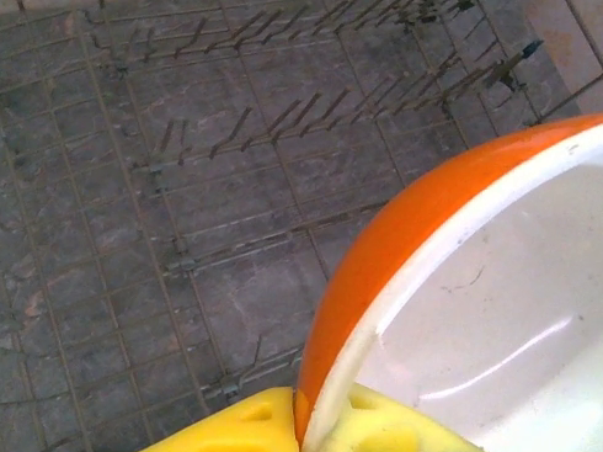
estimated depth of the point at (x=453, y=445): 6.7 centimetres
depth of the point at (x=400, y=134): 52.5 centimetres
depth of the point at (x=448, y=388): 13.0 centimetres
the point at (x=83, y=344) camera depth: 37.5 centimetres
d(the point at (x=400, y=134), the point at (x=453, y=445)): 48.4 centimetres
